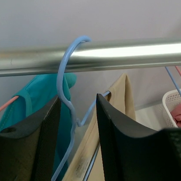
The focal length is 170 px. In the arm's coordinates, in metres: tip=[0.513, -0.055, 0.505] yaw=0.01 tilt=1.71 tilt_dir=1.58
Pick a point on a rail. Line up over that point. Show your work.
Rail: pixel (148, 52)
Spot straight below the gripper: (77, 97)
Offset right in the image ≈ 0.050 m
Offset up in the image ≈ -0.004 m
Image right, in the arm's axes = (cos(yaw), sin(yaw)) = (cos(0.01), sin(0.01)) = (1.000, 0.010)
Image up, in the arm's axes = (-sin(yaw), cos(yaw)) = (-0.010, 1.000)
Move = offset right · image right + offset up · image up = 0.050 · (1.000, 0.010) + (-0.004) · (-0.010, 1.000) = (0.050, -0.004) m
Goal = tip + move = (0.513, -0.055) + (0.050, -0.004) = (0.563, -0.059) m
Length of the move = √(0.050² + (-0.004)²) = 0.050 m
Lined up before the move (within 0.02 m)? 0.050 ≥ 0.02, so no
